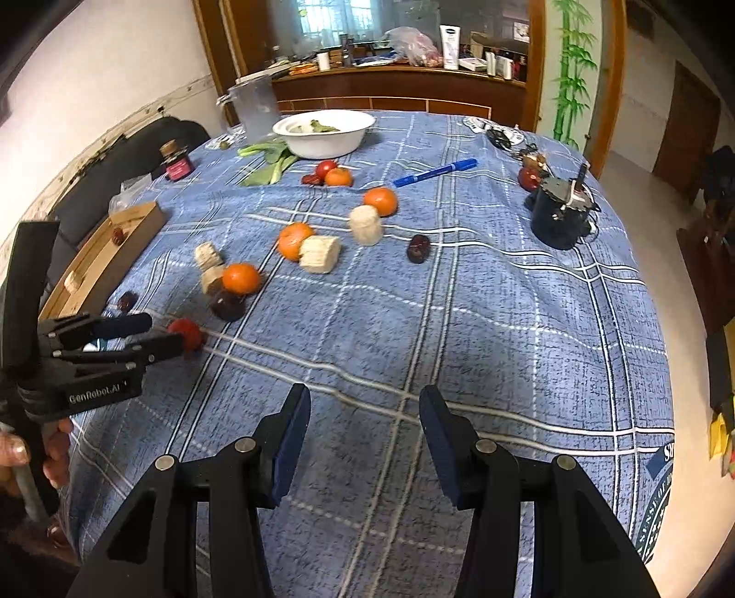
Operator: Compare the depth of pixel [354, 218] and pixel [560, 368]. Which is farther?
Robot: pixel [354, 218]
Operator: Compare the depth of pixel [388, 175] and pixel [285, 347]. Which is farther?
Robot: pixel [388, 175]
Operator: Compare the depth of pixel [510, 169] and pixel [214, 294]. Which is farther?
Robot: pixel [510, 169]
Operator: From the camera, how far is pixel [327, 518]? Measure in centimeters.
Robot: about 13.0 centimetres
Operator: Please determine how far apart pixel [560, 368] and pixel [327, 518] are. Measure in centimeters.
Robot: about 17.9 centimetres
